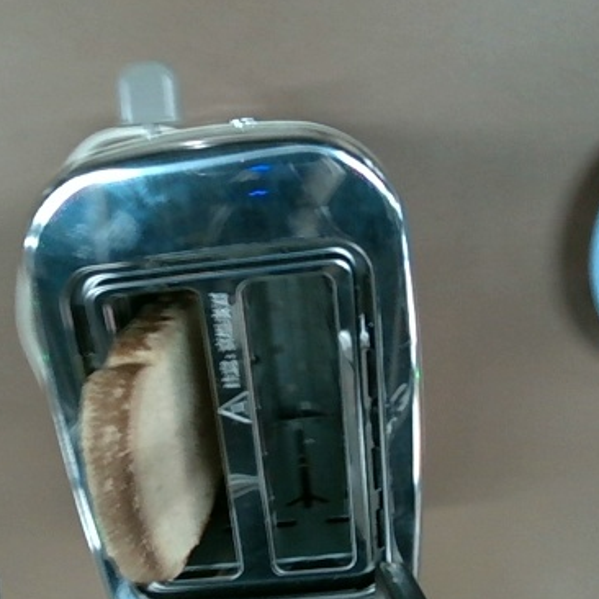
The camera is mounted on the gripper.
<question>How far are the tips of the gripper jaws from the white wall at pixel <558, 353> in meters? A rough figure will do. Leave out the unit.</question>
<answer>white wall not found</answer>
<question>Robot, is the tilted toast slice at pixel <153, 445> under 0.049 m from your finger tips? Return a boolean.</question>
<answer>false</answer>
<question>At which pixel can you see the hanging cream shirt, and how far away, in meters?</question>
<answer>not visible</answer>
